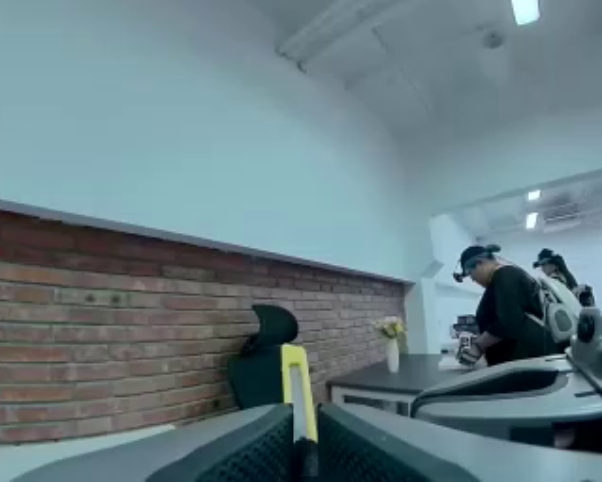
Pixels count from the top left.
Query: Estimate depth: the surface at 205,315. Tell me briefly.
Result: The surface at 205,315 has a depth from the camera of 44.0 in.
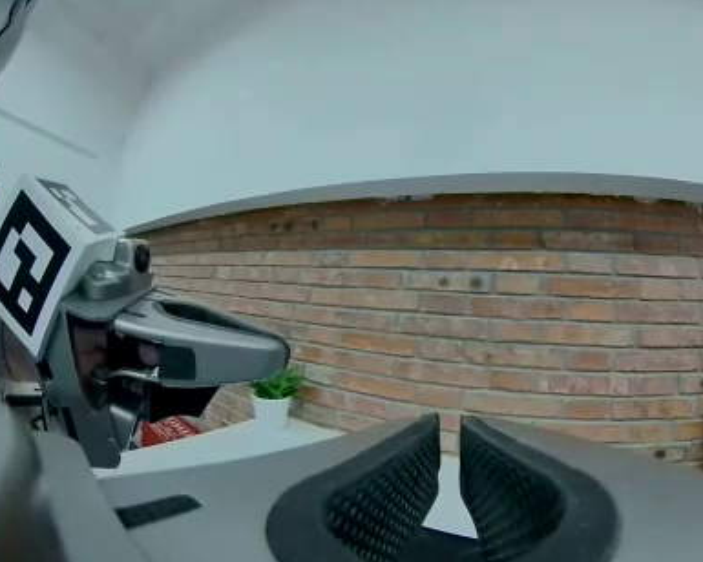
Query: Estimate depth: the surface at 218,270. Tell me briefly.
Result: The surface at 218,270 has a depth from the camera of 49.1 in.
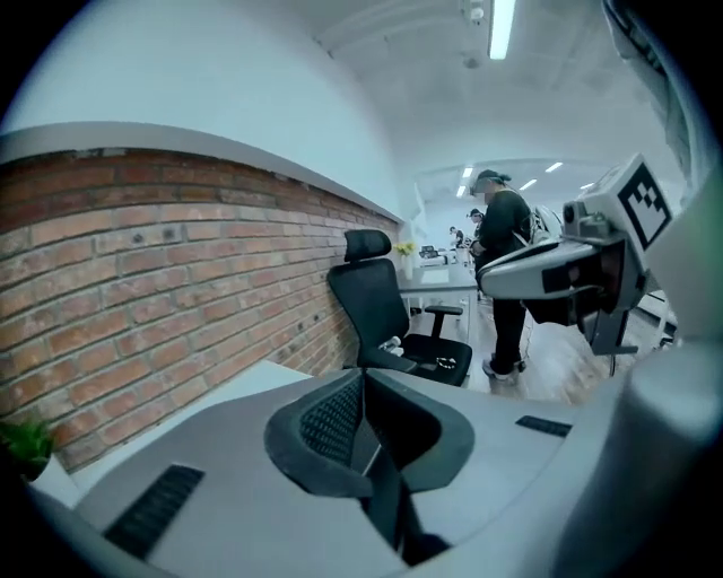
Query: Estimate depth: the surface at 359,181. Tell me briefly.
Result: The surface at 359,181 has a depth from the camera of 42.2 in.
